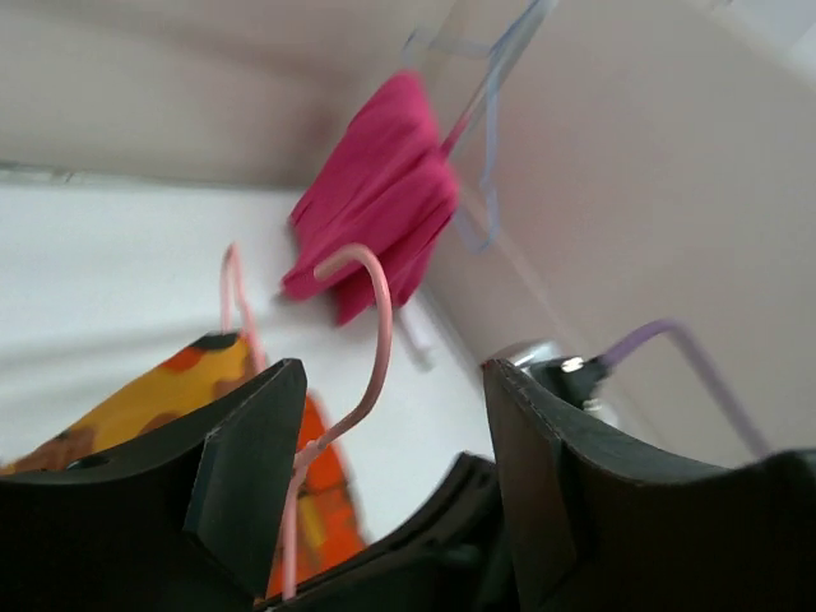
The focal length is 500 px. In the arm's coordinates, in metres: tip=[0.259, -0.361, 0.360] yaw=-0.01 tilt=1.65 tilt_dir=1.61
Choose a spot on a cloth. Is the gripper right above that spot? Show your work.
Cloth: at (384, 194)
Spot straight below the gripper: below the image
Offset right in the image ≈ 0.073 m
Offset up in the image ≈ 0.395 m
Image right, in the arm's axes = (cos(yaw), sin(yaw)) = (cos(-0.01), sin(-0.01)) = (1.000, -0.010)
Image up, in the arm's axes = (-sin(yaw), cos(yaw)) = (0.010, 1.000)
Move = offset right × image right + offset up × image up = 0.073 × (1.000, -0.010) + 0.395 × (0.010, 1.000) = (0.077, 0.394) m
Target = tip + move = (0.259, -0.361) + (0.077, 0.394) = (0.336, 0.033) m
Distance to move = √(0.077² + 0.394²) = 0.401 m
Lined up (within 0.02 m)? 0.401 ≥ 0.02, so no
